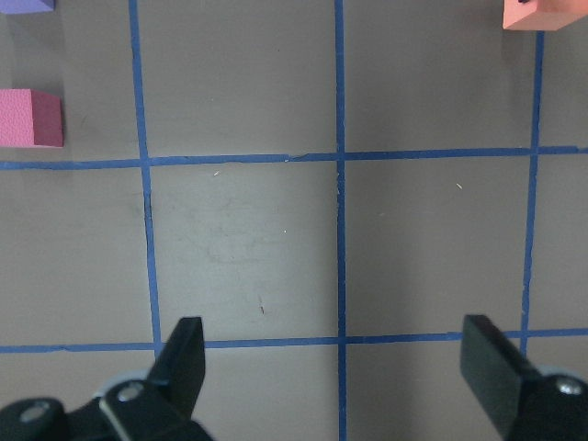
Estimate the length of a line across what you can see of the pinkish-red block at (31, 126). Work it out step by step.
True size ≈ 6.1 cm
Edge pixels: (31, 90), (31, 147)
Size in the image = 147 - 90 = 57 px
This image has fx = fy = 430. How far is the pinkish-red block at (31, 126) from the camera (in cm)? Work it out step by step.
Depth = focal length × true size / size in the image = 430 × 6.1 / 57 = 46.0 cm
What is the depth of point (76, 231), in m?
0.54
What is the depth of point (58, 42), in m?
0.50
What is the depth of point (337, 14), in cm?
50.5
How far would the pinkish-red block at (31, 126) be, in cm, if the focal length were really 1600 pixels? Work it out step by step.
Depth = focal length × true size / size in the image = 1600 × 6.1 / 57 = 171.2 cm
